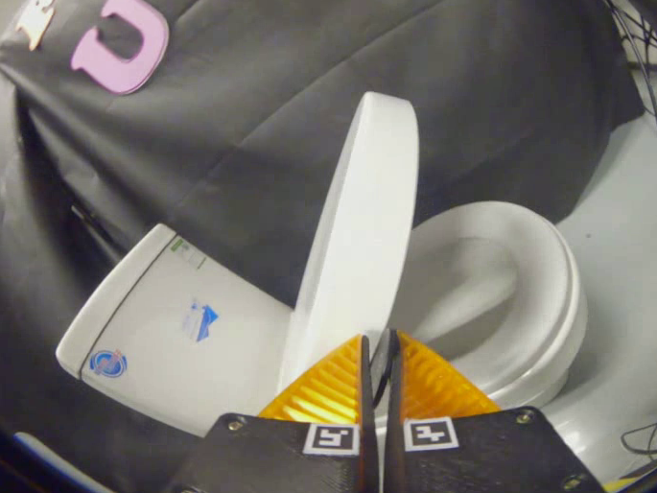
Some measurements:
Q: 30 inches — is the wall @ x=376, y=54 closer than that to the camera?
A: yes
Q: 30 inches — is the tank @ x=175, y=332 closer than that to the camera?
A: yes
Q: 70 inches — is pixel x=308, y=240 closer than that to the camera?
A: yes
